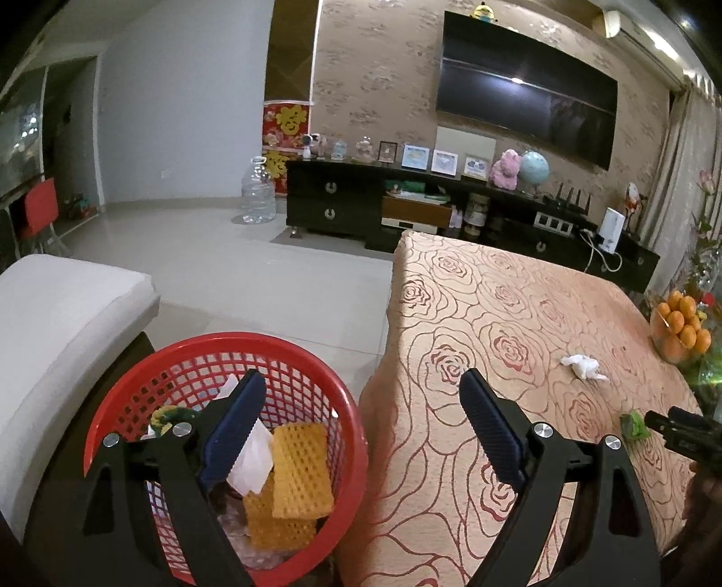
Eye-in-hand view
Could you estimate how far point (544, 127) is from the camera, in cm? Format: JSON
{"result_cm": 115.2}
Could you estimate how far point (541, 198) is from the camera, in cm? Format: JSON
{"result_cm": 120.8}
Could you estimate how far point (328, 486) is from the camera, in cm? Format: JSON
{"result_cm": 15.9}
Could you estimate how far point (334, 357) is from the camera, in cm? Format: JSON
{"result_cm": 82.8}
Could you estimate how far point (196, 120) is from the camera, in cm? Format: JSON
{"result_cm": 154.8}
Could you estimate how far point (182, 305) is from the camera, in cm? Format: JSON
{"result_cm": 96.0}
